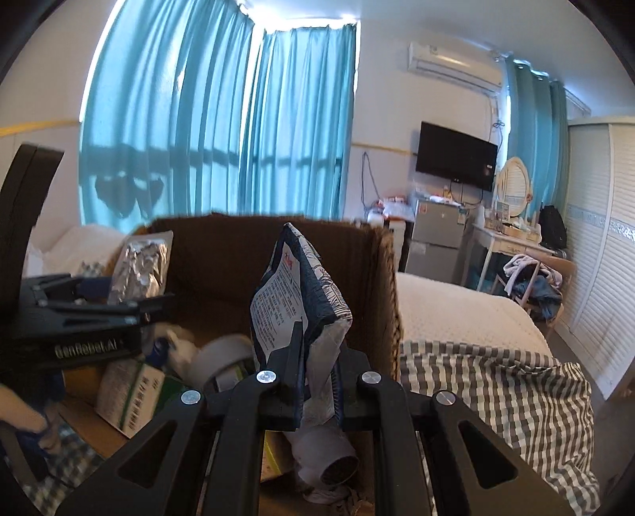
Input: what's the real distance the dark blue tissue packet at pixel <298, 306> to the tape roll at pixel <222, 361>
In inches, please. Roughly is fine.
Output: approx. 4 in
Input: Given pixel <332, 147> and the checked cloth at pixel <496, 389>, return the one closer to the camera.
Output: the checked cloth at pixel <496, 389>
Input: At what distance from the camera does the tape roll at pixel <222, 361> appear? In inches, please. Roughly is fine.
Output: approx. 7 in
